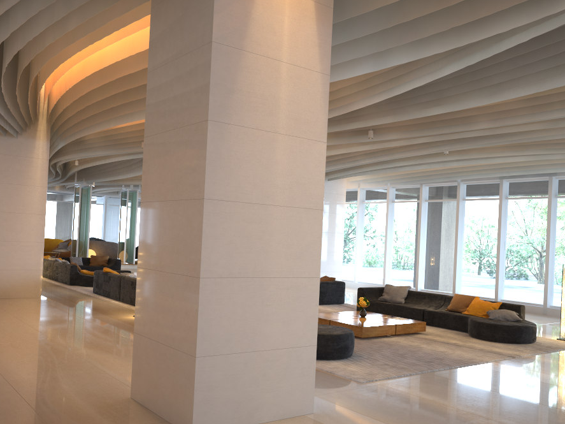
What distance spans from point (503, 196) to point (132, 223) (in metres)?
15.7

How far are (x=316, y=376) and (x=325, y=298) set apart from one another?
24.1 ft

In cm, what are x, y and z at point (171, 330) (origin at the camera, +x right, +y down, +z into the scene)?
(-94, 101, 479)

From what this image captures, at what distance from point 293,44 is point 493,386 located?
4461 mm

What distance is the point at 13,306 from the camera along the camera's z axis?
1125 centimetres

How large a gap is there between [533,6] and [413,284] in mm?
13757

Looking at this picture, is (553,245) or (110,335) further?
(553,245)

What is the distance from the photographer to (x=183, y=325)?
15.1ft

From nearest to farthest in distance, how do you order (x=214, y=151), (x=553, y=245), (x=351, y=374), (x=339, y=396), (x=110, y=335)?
(x=214, y=151), (x=339, y=396), (x=351, y=374), (x=110, y=335), (x=553, y=245)

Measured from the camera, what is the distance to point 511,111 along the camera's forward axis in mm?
8402

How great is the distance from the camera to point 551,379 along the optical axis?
6.92 meters

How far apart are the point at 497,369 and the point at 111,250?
21.7 meters

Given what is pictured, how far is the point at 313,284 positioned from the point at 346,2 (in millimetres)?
2752

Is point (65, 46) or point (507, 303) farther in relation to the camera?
point (507, 303)

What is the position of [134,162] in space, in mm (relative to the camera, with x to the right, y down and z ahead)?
(-4661, -1535, 17935)

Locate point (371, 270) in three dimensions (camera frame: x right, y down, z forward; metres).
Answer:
(3.04, 1.99, 19.25)

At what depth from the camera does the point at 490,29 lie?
5102mm

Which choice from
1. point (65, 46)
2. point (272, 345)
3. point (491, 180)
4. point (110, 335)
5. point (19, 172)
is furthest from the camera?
point (491, 180)

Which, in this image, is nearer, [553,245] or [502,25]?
[502,25]

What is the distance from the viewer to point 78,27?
6.88 m

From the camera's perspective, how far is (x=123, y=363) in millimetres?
6772

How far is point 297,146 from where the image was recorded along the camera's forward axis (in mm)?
5051

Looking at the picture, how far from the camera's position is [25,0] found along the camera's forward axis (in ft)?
18.6
